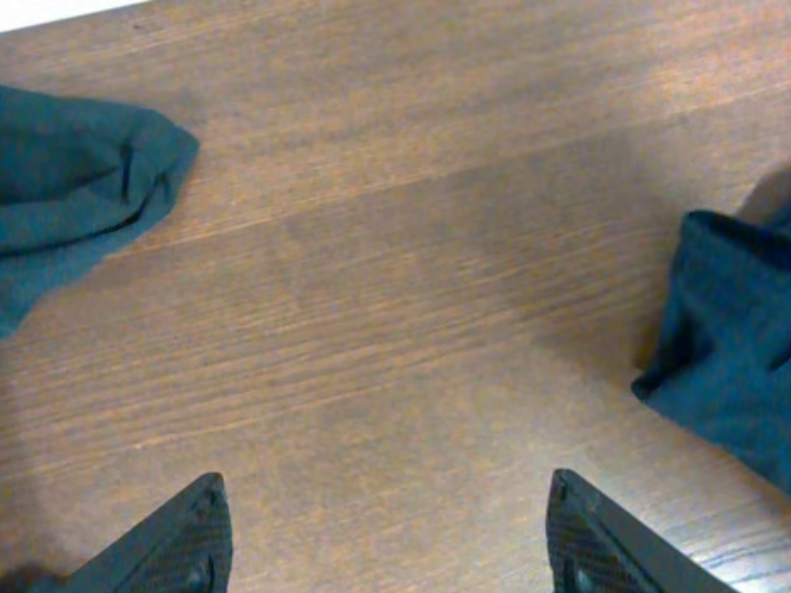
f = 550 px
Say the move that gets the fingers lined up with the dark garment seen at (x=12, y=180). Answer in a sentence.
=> Adjust 195 millimetres left and 7 millimetres up.
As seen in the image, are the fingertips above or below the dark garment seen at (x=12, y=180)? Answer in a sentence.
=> The fingertips appear below the dark garment seen at (x=12, y=180) in the image.
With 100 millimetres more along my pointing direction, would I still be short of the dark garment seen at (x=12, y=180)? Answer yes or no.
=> yes
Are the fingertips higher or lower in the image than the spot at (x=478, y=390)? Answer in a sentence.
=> In the image, the fingertips appear lower than the spot at (x=478, y=390).
